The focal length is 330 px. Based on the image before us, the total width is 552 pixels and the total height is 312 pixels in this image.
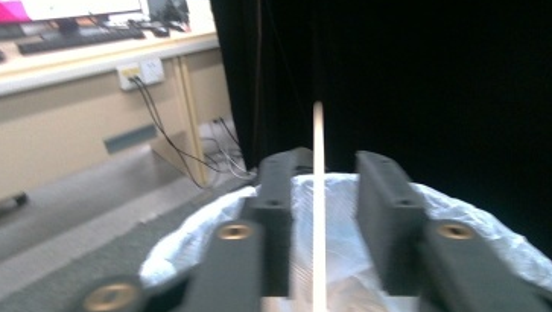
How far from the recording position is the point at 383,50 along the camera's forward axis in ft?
3.360

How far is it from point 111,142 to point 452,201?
1.368 metres

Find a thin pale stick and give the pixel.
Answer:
[318,213]

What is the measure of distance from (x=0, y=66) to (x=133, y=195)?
2.589 feet

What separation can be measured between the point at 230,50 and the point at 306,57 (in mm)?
292

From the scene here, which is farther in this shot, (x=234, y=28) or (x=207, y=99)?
(x=207, y=99)

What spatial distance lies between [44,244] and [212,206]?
5.069 feet

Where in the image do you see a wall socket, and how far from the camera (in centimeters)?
[140,72], 130.1 centimeters

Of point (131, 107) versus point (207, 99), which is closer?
point (131, 107)

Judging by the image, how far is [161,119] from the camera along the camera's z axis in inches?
57.14

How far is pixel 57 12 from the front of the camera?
1.370m

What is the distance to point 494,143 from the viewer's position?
0.777m

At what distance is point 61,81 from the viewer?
1.149m

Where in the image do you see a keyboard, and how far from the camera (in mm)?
[76,38], 1335 mm

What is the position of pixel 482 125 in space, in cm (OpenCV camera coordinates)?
(51.8, -7.6, 79.8)

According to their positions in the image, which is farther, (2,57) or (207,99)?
(207,99)

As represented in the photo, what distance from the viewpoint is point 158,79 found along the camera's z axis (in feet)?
4.469

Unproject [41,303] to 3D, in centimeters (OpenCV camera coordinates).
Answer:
(-81.2, 51.3, 117.1)

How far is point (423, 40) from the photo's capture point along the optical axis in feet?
2.956

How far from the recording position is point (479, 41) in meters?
0.772
